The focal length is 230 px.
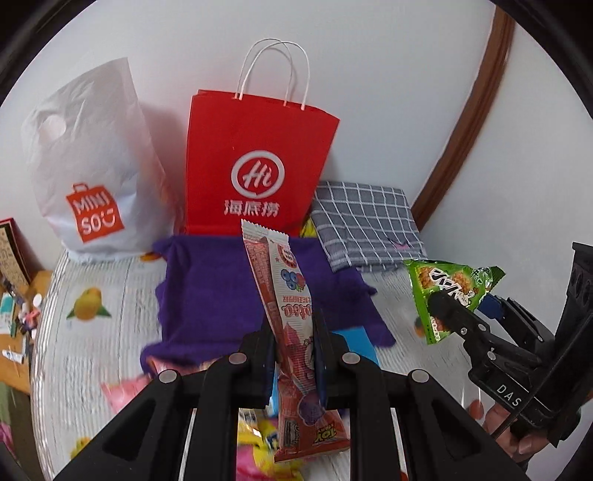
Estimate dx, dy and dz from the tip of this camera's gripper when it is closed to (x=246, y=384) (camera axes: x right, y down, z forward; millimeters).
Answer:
(-15, 7, -65)

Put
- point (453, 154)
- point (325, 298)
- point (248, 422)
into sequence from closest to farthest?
point (248, 422) < point (325, 298) < point (453, 154)

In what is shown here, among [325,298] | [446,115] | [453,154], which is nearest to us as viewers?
[325,298]

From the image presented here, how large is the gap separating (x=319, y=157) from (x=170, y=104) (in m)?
0.28

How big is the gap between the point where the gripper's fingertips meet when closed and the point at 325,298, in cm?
27.2

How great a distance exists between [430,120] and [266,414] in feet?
2.37

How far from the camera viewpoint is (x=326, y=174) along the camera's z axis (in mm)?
514

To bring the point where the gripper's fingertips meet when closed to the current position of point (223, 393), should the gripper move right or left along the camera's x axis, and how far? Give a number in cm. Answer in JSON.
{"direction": "left", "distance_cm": 2.0}

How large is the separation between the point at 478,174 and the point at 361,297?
0.54 meters

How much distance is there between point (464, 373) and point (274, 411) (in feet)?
1.36

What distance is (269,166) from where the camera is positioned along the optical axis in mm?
333

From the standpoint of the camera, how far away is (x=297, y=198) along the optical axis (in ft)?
1.30

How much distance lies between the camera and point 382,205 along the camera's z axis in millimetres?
569

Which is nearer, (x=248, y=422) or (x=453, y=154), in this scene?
(x=248, y=422)

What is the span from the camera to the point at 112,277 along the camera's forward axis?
29.6 cm

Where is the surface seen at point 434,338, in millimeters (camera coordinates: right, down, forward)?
(103, 59, 135)

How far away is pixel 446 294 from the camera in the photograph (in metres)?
0.14

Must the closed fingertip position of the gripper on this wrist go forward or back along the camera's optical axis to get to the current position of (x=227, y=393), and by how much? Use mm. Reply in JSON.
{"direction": "back", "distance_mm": 75}

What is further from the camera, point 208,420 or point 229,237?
point 229,237

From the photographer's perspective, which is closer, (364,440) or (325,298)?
(364,440)

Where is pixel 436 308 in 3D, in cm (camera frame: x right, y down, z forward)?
(10.4, 3.7, 13.8)

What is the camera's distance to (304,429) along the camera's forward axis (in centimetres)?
7.2

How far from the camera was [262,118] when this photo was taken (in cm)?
27.3

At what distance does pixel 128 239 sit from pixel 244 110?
26.5 centimetres

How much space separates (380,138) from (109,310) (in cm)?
65.4

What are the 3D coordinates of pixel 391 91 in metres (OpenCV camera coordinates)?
(0.223, -0.374, 0.374)

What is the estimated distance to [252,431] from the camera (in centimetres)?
17.5
